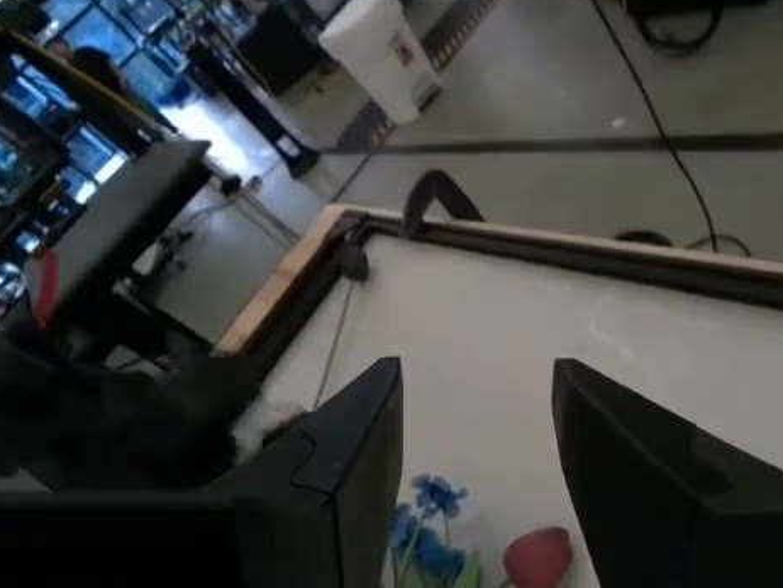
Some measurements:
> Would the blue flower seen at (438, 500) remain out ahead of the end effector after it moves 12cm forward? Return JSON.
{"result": true}
